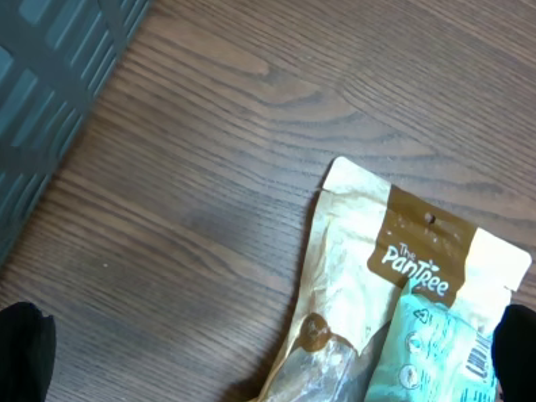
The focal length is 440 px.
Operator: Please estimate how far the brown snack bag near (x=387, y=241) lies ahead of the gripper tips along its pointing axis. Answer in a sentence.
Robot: Along the tool axis, the brown snack bag near (x=387, y=241) sits beyond the tool tip by 16.3 centimetres.
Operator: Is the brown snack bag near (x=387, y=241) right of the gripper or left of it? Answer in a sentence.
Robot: To bring the tool in line with the brown snack bag near (x=387, y=241), nudge it right.
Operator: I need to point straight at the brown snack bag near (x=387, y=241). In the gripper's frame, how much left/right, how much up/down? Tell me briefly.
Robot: Shift 8.2 centimetres right and 9.0 centimetres down.
